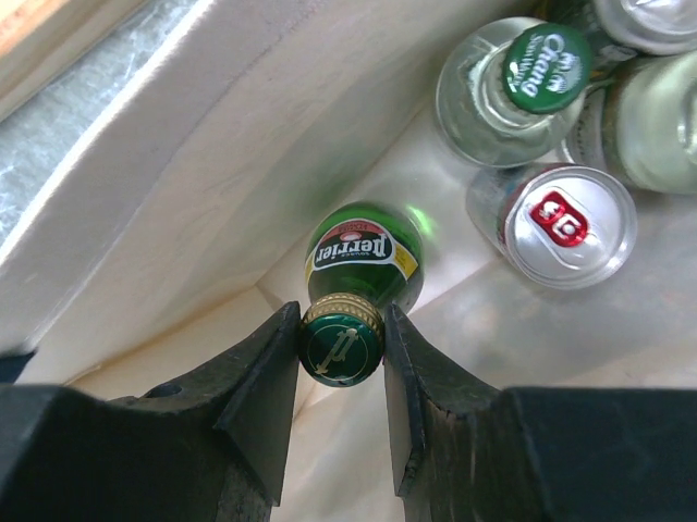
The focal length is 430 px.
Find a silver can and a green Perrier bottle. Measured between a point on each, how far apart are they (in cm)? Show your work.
Silver can: pixel (560, 220), depth ≈ 17.6 cm
Green Perrier bottle: pixel (364, 252), depth ≈ 18.8 cm
Gap in the image plane ≈ 8.2 cm
Depth gap = 18.8 - 17.6 = 1.2 cm
Straight-line distance = √(gap in the image plane² + depth gap²) = √(8.2² + 1.2²) = 8.3 cm
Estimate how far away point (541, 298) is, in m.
0.24
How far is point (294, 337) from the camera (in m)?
0.11
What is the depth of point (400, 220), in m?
0.21
